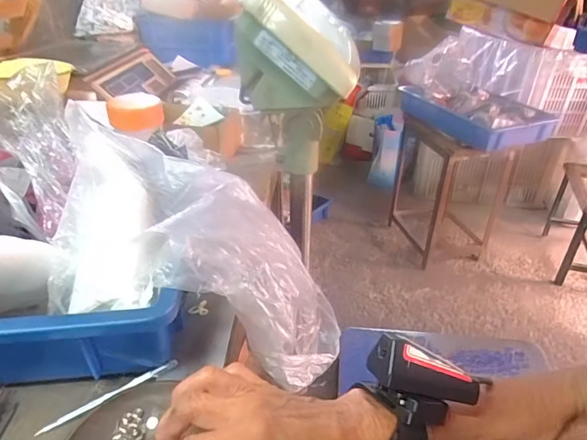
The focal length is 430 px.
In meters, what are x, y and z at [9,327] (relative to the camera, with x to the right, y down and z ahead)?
(-0.199, 0.076, 0.305)

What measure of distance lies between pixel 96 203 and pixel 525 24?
178.5cm

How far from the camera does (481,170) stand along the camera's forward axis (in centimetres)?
181.5

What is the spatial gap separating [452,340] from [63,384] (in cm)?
91.3

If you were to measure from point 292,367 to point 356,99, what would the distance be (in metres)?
2.077

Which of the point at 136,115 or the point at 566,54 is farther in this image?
the point at 566,54

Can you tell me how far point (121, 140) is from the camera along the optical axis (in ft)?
1.471

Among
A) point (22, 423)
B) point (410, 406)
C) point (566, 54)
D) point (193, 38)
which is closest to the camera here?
point (410, 406)

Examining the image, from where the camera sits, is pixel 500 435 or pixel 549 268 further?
pixel 549 268

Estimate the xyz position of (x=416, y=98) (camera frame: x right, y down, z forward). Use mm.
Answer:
(396, -391, 1393)

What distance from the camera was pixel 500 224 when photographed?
1.764m

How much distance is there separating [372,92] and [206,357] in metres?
2.175

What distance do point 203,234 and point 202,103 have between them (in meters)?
0.477

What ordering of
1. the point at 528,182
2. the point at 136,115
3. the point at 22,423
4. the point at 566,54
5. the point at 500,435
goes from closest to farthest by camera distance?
the point at 500,435, the point at 22,423, the point at 136,115, the point at 566,54, the point at 528,182

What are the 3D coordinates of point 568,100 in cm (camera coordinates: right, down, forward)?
(100.4, -43.6, 156.2)

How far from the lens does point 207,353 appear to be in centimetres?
38.2

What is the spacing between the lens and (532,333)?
1.252 m

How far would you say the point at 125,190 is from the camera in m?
0.413

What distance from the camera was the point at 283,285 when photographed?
0.387 meters

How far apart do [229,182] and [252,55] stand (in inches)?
6.76

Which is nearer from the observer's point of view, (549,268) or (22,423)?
(22,423)

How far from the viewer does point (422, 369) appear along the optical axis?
0.267m

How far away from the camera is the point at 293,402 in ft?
0.908
